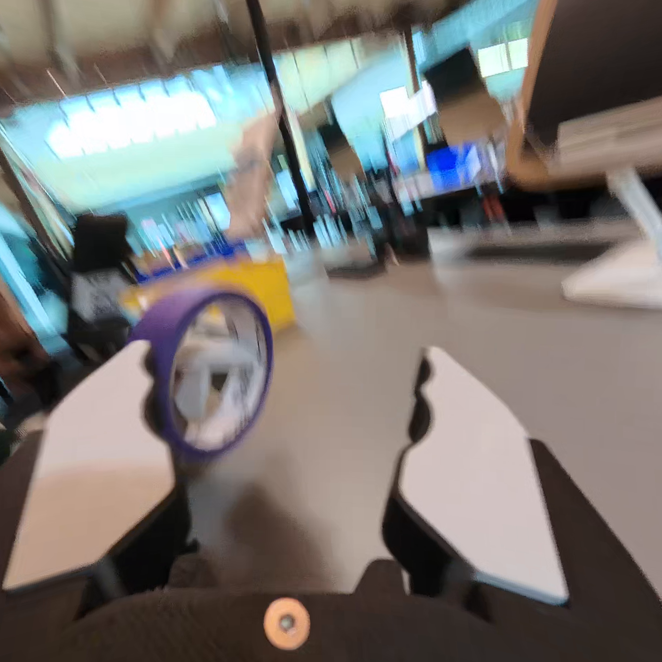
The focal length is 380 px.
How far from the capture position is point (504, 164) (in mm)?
448

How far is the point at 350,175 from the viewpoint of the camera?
2951 millimetres

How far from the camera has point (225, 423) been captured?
215mm

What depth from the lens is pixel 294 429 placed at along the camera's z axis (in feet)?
1.05

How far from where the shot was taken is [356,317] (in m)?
0.54

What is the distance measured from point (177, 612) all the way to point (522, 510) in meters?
0.06

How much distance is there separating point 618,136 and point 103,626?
1.446 feet

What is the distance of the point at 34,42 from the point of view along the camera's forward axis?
14.152ft

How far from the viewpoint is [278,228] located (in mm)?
4163

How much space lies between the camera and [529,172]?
0.42 m

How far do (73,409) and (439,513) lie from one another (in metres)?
0.09

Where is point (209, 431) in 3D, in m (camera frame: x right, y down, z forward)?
(-0.071, 0.058, 0.205)

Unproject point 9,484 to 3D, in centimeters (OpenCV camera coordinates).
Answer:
(-6.2, 3.0, 6.4)

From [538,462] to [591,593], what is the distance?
0.03m

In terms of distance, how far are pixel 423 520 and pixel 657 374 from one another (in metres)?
0.30

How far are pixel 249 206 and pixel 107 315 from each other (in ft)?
3.66

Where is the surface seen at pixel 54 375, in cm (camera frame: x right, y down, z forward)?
(-72.8, 11.8, 90.8)

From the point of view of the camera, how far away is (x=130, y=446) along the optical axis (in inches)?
2.98
